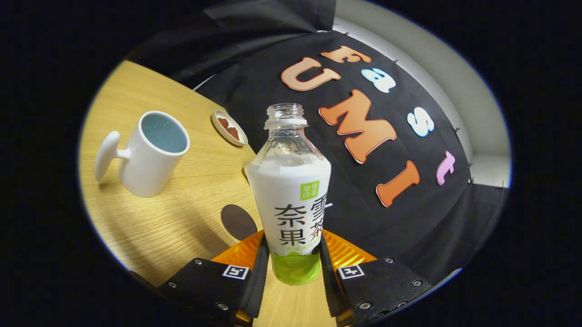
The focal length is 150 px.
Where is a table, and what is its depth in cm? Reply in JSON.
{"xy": [182, 227], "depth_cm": 16.3}
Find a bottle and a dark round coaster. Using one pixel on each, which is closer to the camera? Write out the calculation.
Bottle: pixel (291, 190), depth ≈ 8.2 cm
Dark round coaster: pixel (237, 221), depth ≈ 27.6 cm
Depths: 8.2 < 27.6
Closer to the camera: bottle
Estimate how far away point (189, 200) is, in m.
0.21
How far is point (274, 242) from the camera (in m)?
0.10
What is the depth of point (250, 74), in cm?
66.2
